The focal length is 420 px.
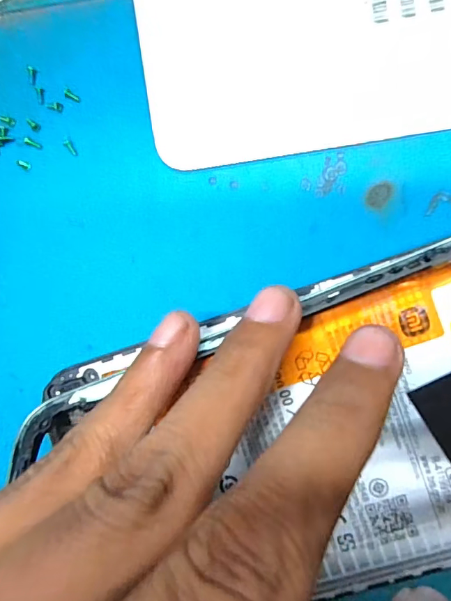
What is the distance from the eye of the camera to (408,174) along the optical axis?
0.103m

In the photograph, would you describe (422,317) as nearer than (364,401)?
No

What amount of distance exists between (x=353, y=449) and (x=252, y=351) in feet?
0.084

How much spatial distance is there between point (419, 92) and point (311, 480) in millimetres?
94

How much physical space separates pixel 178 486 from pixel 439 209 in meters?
0.087

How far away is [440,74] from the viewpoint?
99 millimetres

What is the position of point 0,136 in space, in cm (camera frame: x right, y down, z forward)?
(-6.0, -4.4, 12.0)

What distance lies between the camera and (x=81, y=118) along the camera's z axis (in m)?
0.117

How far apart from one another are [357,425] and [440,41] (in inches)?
3.70

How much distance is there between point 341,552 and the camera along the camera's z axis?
0.329ft

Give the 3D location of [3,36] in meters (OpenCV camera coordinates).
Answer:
(-0.059, -0.071, 0.120)

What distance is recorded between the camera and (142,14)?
0.110 m

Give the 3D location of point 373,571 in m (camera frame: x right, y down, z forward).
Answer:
(0.036, 0.065, 0.099)

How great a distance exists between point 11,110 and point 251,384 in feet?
0.329

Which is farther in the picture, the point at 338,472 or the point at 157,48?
the point at 157,48

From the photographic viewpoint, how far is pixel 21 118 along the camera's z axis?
0.119m

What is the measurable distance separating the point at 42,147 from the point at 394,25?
0.313ft

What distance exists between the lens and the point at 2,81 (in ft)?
0.394

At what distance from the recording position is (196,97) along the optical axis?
11.0 cm

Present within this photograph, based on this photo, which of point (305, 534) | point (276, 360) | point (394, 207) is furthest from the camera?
point (394, 207)

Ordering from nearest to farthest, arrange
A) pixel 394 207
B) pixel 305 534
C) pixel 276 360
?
pixel 305 534 < pixel 276 360 < pixel 394 207

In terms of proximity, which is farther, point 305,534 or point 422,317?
point 422,317

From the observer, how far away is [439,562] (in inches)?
3.83
